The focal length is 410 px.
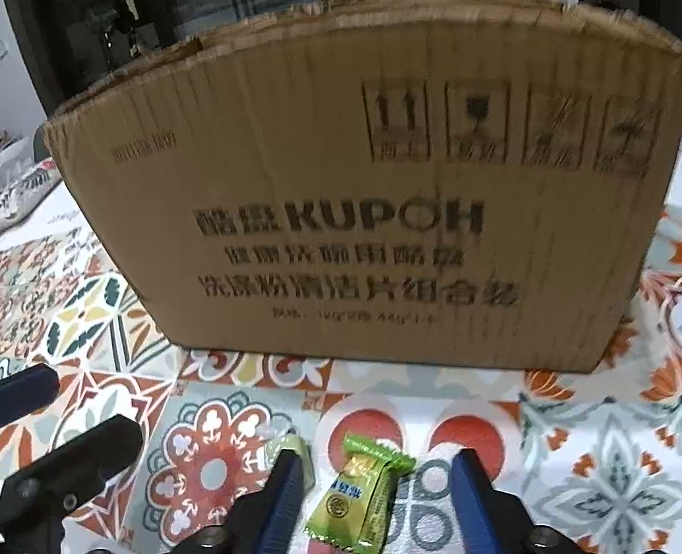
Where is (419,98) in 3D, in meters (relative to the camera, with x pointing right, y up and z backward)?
(0.019, 0.048, -0.099)

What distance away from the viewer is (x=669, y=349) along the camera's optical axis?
16.3cm

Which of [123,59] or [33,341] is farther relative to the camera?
[123,59]

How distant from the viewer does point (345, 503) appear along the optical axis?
0.448 feet

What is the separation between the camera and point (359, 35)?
0.296ft

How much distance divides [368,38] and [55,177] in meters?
0.77

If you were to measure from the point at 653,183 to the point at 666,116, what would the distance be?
0.075ft

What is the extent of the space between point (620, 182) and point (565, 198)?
0.02 m

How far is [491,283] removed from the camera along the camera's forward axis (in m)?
0.14

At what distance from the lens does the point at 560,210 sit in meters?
0.11

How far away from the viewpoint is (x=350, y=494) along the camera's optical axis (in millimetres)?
138

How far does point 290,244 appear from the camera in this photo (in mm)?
147

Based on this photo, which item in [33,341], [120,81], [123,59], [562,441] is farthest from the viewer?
[123,59]

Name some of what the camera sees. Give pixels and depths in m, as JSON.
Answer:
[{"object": "green-wrapped candy", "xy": [358, 502], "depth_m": 0.135}]

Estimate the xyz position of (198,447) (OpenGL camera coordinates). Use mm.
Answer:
(-72, -81, -179)

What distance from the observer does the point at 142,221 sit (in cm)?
15.4

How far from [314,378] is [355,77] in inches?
5.63

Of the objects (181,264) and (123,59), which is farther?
(123,59)
